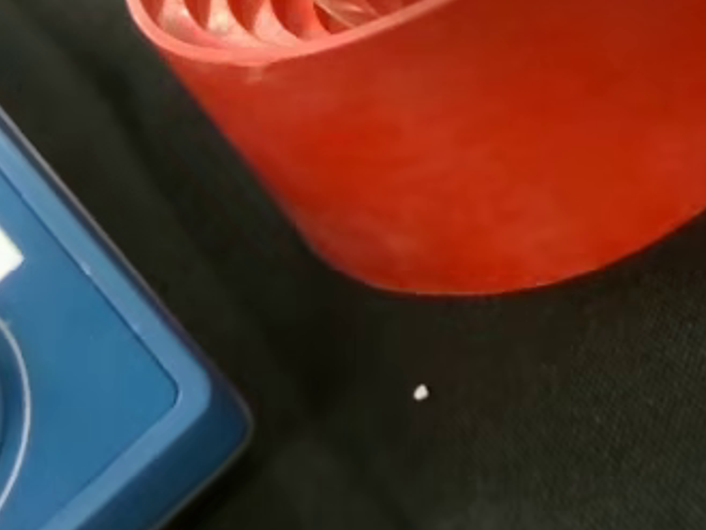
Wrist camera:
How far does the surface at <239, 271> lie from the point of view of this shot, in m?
Roughly 0.212 m.
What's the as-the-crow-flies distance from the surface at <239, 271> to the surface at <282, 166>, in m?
Around 0.036 m.
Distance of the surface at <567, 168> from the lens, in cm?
It's about 16.6 cm away.
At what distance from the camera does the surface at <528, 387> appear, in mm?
About 170 mm from the camera.
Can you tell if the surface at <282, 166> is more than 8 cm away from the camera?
Yes.
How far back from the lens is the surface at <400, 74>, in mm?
Depth: 155 mm.
